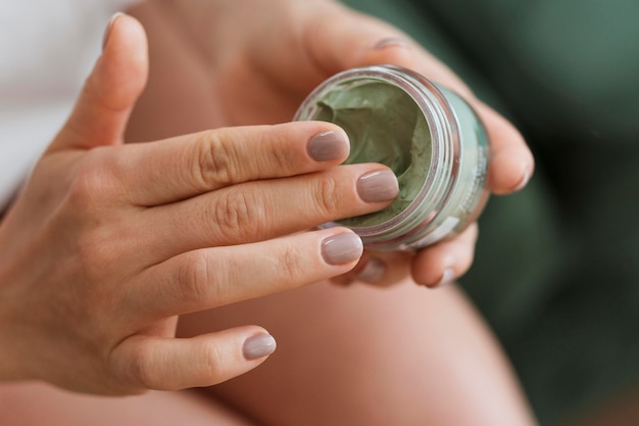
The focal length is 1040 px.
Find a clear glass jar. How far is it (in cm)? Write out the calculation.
Pixel: (410, 151)
Edges: (355, 69), (459, 231)
Span in the image = √((459 − 355)² + (231 − 69)²) = 193 px
Actual span ≈ 6.2 cm
Depth = focal length × actual span / span in the image = 1040 × 6.2 / 193 = 33.4 cm
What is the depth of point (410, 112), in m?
0.335
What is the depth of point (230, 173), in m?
0.320
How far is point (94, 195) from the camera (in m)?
0.330
